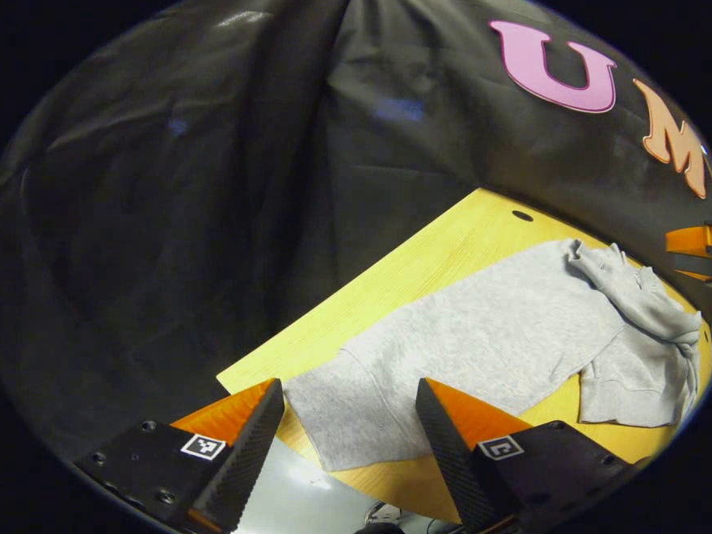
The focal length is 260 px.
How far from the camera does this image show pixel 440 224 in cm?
38.5

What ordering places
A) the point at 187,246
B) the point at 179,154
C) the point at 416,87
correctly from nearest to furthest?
the point at 179,154, the point at 187,246, the point at 416,87

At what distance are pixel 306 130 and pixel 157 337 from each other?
0.60 metres

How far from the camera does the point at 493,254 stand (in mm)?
314

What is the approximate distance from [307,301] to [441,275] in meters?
0.52

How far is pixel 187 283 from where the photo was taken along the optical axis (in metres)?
0.41

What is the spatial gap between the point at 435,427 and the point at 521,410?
0.314 ft

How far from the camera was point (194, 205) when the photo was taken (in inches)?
14.23

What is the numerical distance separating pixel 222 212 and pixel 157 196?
0.14m

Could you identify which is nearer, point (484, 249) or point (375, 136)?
point (484, 249)

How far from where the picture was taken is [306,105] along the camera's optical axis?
0.47m

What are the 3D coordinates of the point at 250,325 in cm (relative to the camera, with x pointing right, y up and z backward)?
(-25.5, -16.0, -57.0)

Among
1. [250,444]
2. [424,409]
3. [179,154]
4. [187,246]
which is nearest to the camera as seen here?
[250,444]

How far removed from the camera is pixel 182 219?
0.35 meters

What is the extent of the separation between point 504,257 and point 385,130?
481mm

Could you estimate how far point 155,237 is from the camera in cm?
32.4

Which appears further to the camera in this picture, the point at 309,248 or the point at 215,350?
the point at 309,248

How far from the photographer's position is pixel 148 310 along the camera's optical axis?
34.7 cm

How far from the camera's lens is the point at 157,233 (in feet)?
1.06

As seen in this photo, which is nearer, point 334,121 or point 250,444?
point 250,444

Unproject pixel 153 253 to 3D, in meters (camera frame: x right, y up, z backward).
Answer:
(-0.333, 0.030, -0.331)

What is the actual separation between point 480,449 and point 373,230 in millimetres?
698

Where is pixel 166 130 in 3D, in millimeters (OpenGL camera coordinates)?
(-272, 229, -246)
